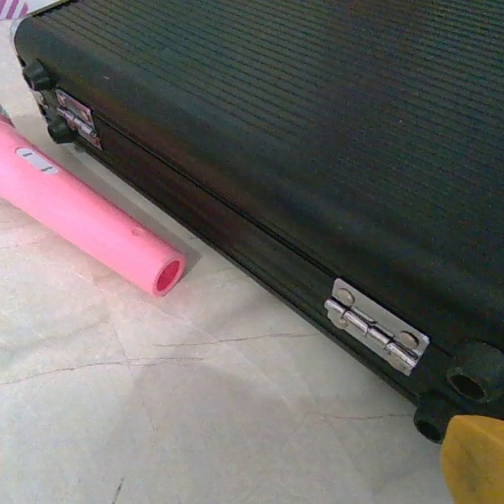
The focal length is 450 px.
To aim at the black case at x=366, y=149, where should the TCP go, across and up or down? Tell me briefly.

Roughly 2 inches to the right and 2 inches up.

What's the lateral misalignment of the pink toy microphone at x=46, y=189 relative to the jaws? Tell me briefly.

Maybe 3 inches to the left.

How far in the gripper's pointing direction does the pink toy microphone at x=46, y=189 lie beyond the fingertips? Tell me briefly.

Close to 5 inches.

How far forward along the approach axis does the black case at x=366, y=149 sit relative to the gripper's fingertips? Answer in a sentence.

That'd be 3 inches.

